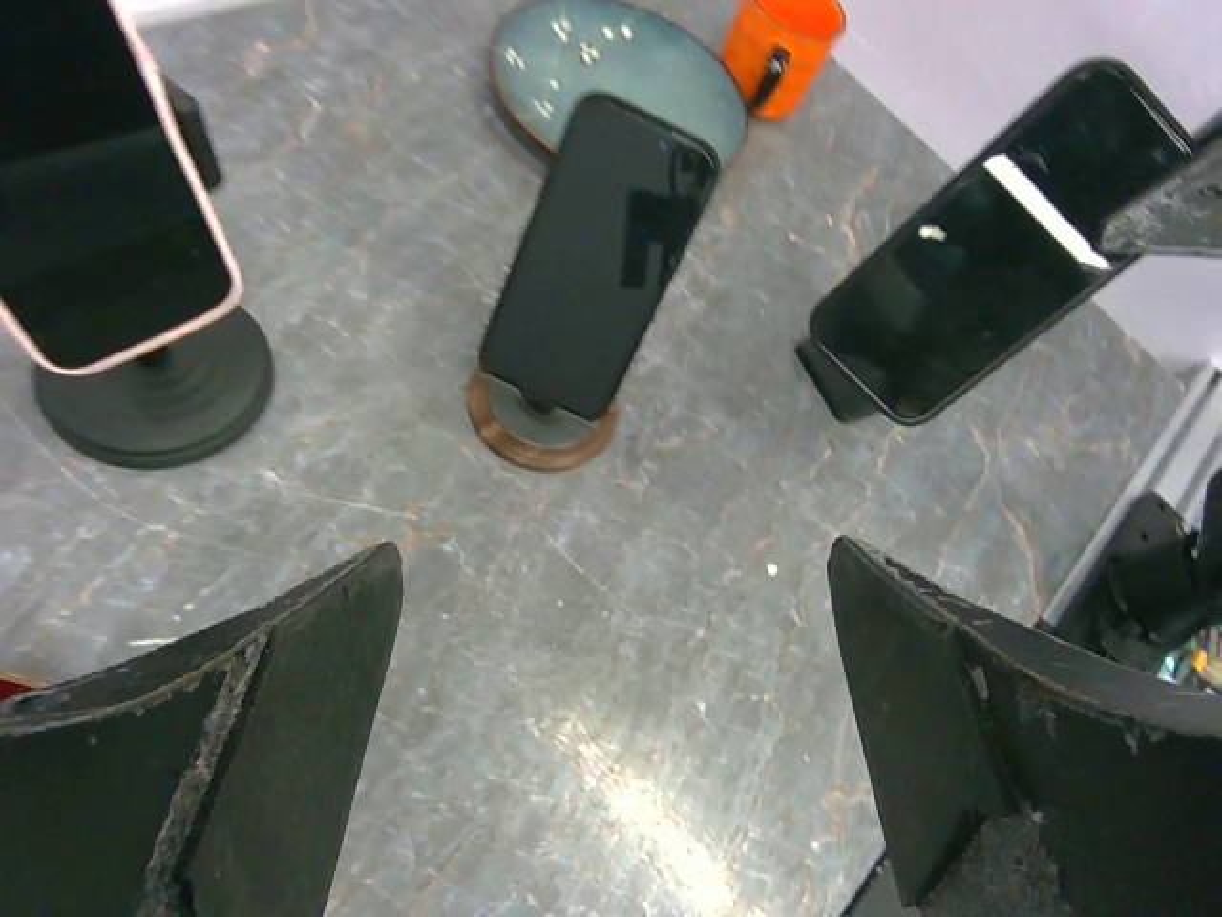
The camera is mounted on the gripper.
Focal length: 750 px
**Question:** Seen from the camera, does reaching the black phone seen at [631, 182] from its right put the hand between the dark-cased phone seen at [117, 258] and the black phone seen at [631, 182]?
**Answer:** no

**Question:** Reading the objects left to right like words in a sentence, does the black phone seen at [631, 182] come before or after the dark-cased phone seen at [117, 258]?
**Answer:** after

